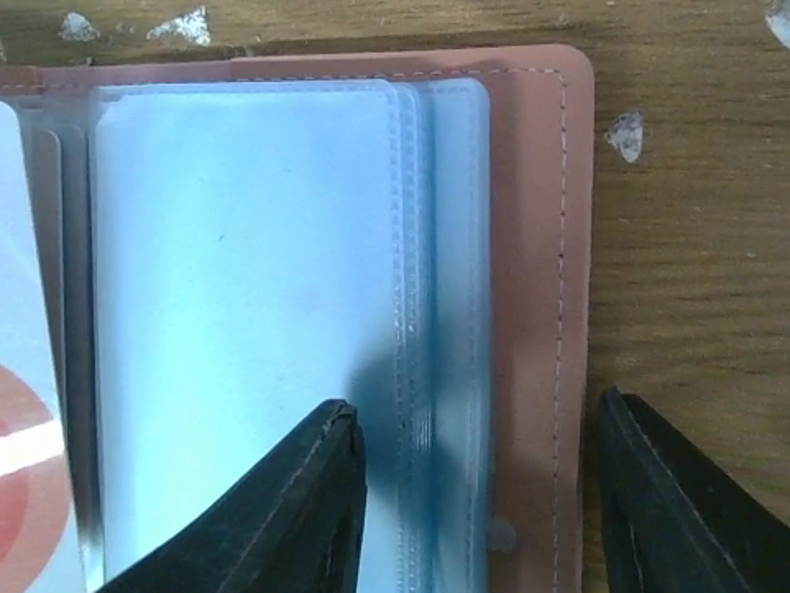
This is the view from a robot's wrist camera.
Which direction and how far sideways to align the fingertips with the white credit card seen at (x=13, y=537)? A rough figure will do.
0.07 meters left
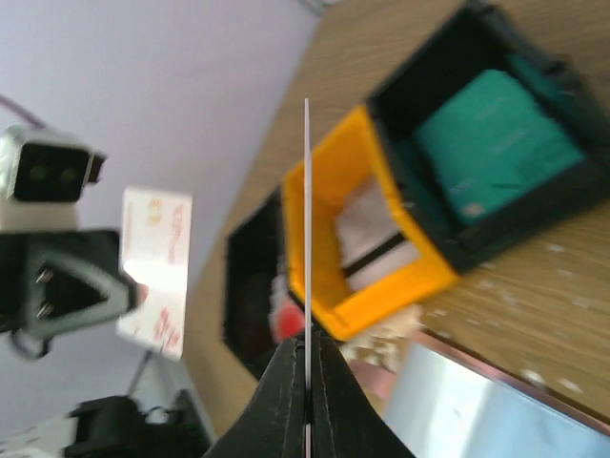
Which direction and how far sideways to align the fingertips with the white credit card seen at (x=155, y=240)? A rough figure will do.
0.08 meters left
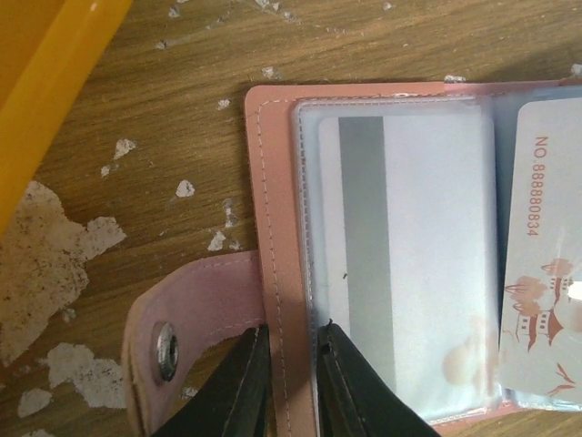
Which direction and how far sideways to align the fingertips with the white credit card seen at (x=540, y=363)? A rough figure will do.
0.07 meters right
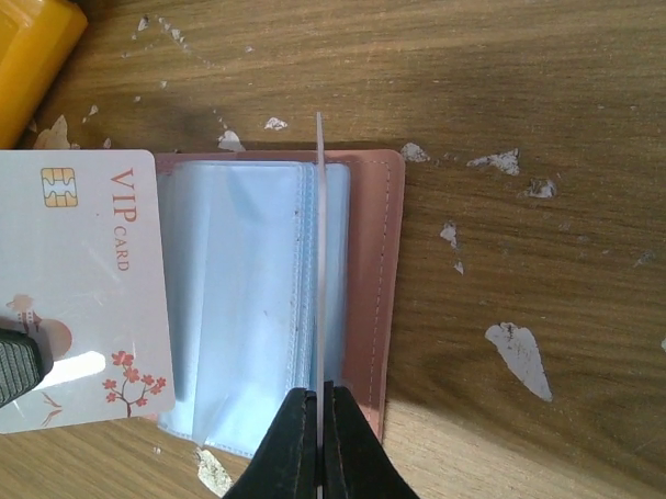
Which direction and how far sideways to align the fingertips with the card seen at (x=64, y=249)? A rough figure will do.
0.08 meters left
